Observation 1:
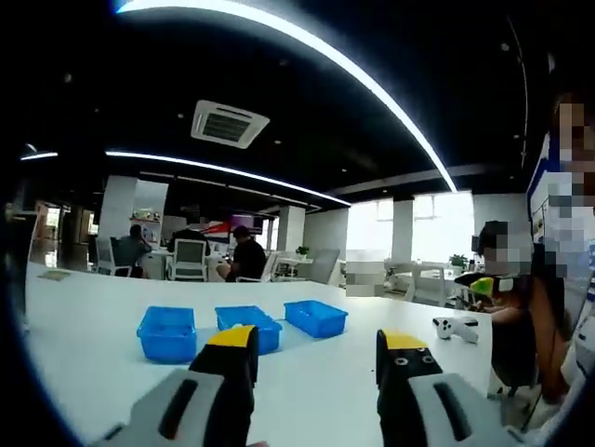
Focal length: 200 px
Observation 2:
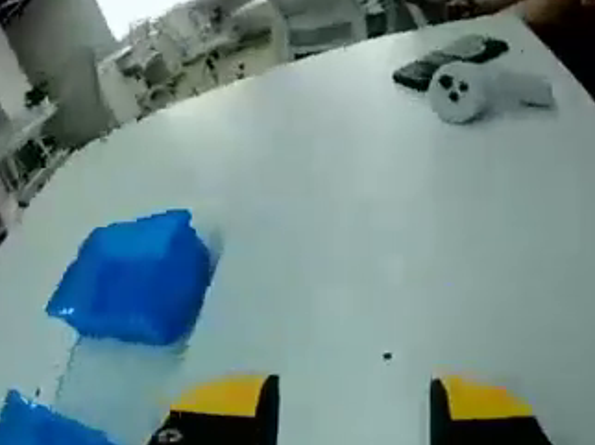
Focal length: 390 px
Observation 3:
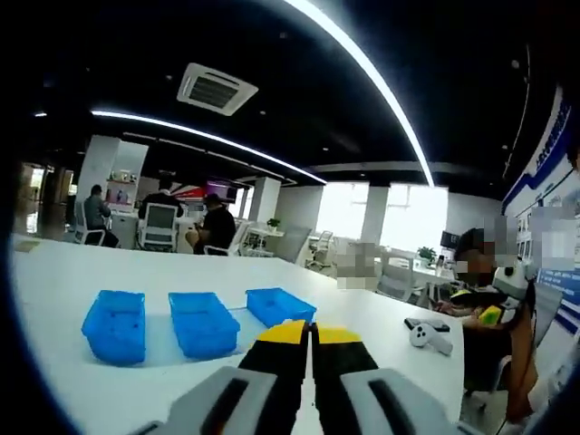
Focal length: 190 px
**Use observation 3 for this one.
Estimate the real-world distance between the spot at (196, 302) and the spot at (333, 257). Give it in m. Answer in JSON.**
{"answer_m": 4.24}

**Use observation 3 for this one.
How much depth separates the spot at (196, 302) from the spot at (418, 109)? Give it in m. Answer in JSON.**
{"answer_m": 1.40}

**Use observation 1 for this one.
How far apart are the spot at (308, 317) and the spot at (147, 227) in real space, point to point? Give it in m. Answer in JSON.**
{"answer_m": 3.83}

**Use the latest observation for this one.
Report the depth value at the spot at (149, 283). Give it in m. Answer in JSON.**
{"answer_m": 0.44}

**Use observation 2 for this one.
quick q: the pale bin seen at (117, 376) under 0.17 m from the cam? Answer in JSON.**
{"answer": false}

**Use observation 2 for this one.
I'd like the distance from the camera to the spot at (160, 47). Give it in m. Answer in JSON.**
{"answer_m": 3.95}

